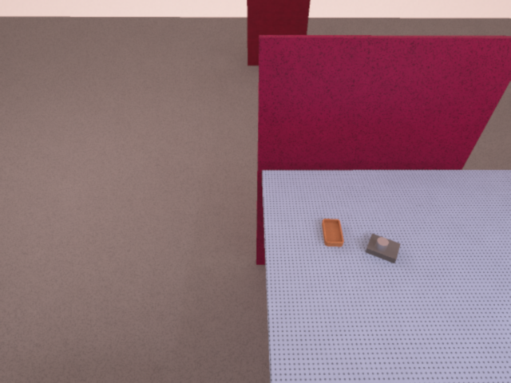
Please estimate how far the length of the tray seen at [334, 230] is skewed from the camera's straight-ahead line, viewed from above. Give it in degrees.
2
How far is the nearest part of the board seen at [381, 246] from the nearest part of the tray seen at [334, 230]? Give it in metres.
0.05
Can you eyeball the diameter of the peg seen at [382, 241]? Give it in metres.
0.03
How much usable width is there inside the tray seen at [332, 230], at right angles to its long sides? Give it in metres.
0.04
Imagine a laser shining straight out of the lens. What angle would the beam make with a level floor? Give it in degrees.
43
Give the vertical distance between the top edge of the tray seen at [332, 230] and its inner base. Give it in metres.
0.01
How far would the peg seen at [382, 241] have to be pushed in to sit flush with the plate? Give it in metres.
0.02
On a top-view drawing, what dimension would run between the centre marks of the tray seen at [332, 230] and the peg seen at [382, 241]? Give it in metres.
0.12
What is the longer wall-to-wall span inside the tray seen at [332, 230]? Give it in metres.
0.07
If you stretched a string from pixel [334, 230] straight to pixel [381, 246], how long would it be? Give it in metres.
0.12
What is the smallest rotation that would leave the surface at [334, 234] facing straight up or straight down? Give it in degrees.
1
